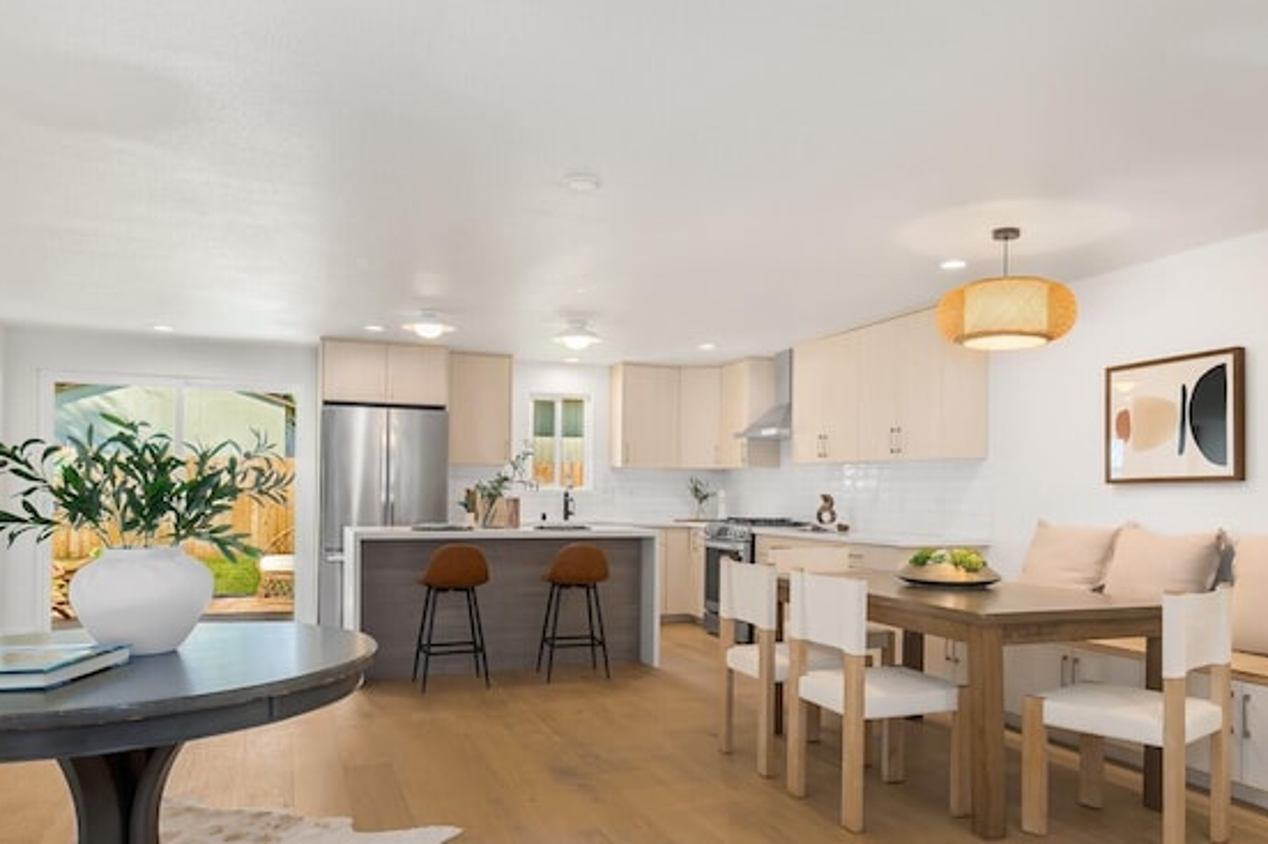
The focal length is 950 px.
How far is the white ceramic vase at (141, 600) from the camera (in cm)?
218.6
